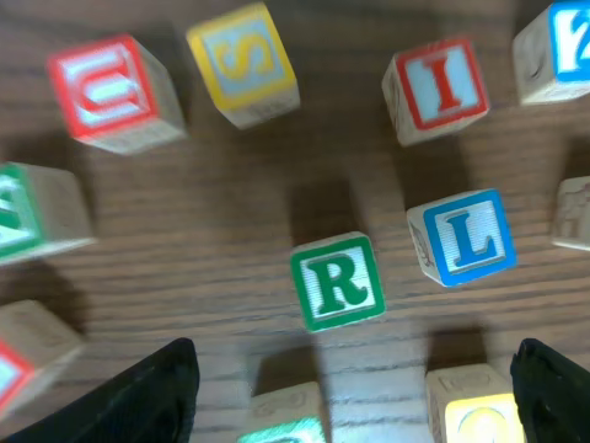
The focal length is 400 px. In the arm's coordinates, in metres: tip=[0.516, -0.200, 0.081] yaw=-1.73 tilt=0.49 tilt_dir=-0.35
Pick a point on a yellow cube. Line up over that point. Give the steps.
Yellow cube: at (235, 43)
Spot straight below the gripper: (335, 318)
Error right in the picture: about -0.037 m
Error up in the picture: about 0.096 m
Picture right, in the arm's axes = (cos(yaw), sin(yaw)) = (cos(-1.73), sin(-1.73)) = (-0.159, -0.987)
Picture up, in the arm's axes = (-sin(yaw), cos(yaw)) = (0.987, -0.159)
Move = error right * picture right + error up * picture up = -0.037 * (-0.159, -0.987) + 0.096 * (0.987, -0.159) = (0.101, 0.021) m
Goal = tip + move = (0.516, -0.200) + (0.101, 0.021) = (0.617, -0.179) m
Distance to move = sqrt(0.101^2 + 0.021^2) = 0.103 m
Already lined up (within 0.02 m)? 0.103 >= 0.02, so no
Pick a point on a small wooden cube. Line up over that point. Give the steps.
Small wooden cube: at (110, 78)
Spot straight below the gripper: (335, 318)
Error right in the picture: about -0.078 m
Error up in the picture: about 0.083 m
Picture right, in the arm's axes = (cos(yaw), sin(yaw)) = (cos(-1.73), sin(-1.73)) = (-0.159, -0.987)
Picture up, in the arm's axes = (-sin(yaw), cos(yaw)) = (0.987, -0.159)
Move = error right * picture right + error up * picture up = -0.078 * (-0.159, -0.987) + 0.083 * (0.987, -0.159) = (0.094, 0.064) m
Goal = tip + move = (0.516, -0.200) + (0.094, 0.064) = (0.610, -0.136) m
Distance to move = sqrt(0.094^2 + 0.064^2) = 0.114 m
Already lined up (within 0.02 m)? 0.114 >= 0.02, so no
